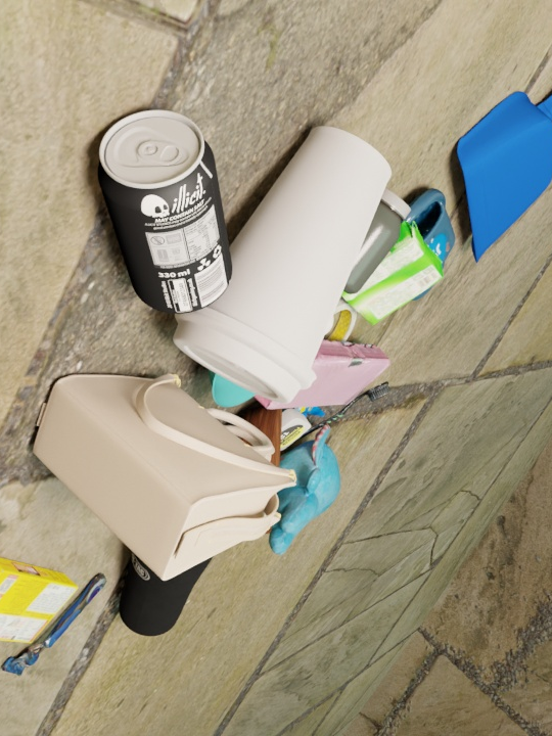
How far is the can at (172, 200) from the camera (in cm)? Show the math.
Edge pixels: (145, 110), (182, 312)
True span across the line of sight ≈ 15.0 cm
Span in the image = √((182 − 145)² + (312 − 110)²) = 205 px
Focal length ≈ 940 px
Depth = focal length × true span ÷ span in the image = 940 × 15.0 ÷ 205 = 68.8 cm
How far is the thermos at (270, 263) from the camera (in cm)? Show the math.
Edge pixels: (379, 153), (221, 376)
True span across the line of sight ≈ 23.6 cm
Span in the image = √((379 − 221)² + (376 − 153)²) = 273 px
Depth = focal length × true span ÷ span in the image = 940 × 23.6 ÷ 273 = 81.3 cm
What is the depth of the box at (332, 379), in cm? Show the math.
Edge pixels: (256, 398), (389, 361)
True span across the line of sight ≈ 16.2 cm
Span in the image = √((389 − 256)² + (398 − 361)²) = 138 px
Depth = focal length × true span ÷ span in the image = 940 × 16.2 ÷ 138 = 110.3 cm
